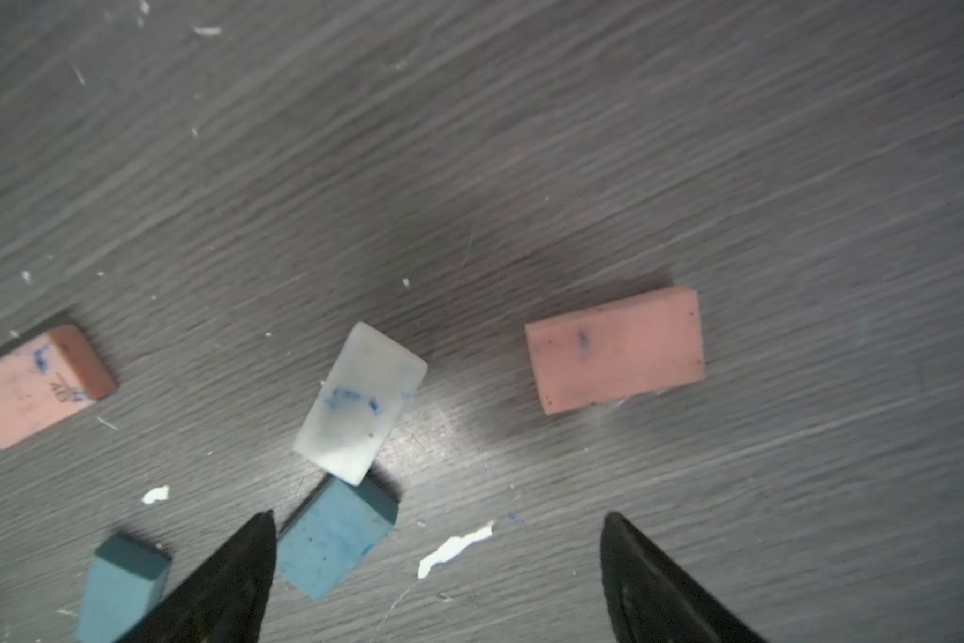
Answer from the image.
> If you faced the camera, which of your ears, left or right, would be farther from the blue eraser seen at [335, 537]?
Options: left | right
left
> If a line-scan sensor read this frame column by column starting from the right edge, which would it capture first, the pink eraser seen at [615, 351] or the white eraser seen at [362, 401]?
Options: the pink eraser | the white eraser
the pink eraser
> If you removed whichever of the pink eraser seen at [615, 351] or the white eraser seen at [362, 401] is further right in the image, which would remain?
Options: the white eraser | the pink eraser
the white eraser
